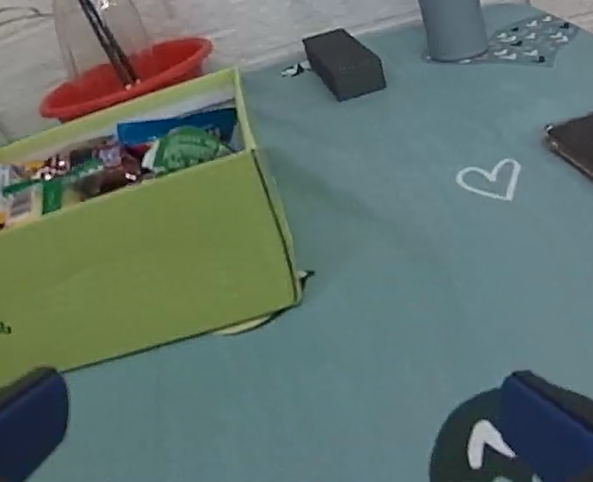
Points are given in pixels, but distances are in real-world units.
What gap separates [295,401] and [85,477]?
0.102m

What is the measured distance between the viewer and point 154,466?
273 mm

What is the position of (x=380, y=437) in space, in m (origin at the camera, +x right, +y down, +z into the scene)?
(0.034, 0.079, 0.257)

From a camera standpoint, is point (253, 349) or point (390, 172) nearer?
point (253, 349)

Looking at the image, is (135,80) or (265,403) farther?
(135,80)

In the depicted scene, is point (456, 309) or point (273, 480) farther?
point (456, 309)

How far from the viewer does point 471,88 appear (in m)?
0.534

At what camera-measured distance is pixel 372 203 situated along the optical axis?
1.365ft

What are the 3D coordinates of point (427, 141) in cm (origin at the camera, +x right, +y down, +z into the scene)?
(9.5, -7.1, 46.9)

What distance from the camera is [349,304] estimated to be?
334mm

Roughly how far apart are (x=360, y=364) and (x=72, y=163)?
0.657ft

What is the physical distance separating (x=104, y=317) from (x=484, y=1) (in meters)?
0.619

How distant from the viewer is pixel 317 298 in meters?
0.347

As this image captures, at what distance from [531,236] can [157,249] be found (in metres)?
0.193

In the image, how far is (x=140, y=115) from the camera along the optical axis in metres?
0.444

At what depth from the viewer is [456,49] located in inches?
23.60

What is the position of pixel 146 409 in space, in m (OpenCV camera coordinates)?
(-0.072, 0.081, 0.306)

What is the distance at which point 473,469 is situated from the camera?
23.1 cm

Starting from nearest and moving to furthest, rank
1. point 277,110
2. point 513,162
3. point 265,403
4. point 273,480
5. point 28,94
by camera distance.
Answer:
1. point 273,480
2. point 265,403
3. point 513,162
4. point 277,110
5. point 28,94

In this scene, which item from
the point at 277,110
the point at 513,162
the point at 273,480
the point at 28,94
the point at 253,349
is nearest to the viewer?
the point at 273,480

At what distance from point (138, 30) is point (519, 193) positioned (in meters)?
0.435

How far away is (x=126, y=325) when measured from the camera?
1.101 feet

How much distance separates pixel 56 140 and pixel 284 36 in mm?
378
